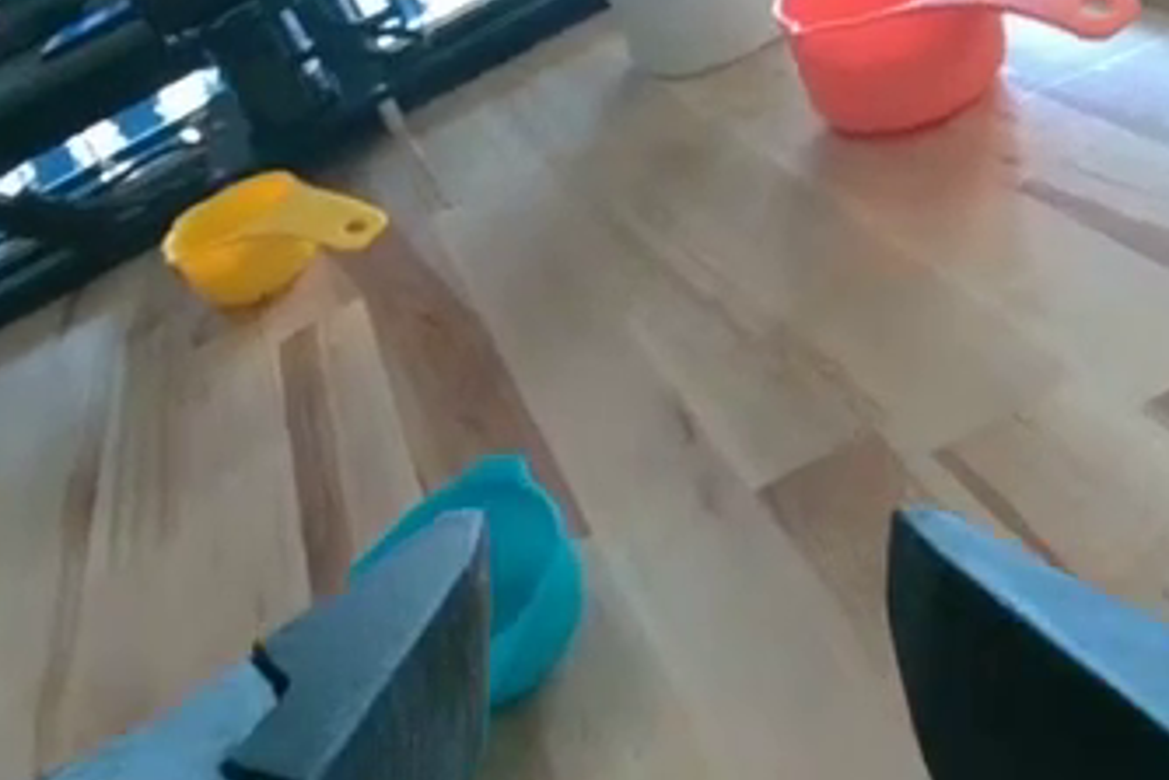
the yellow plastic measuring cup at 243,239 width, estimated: 8.8 centimeters
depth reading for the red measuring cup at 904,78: 42.2 centimeters
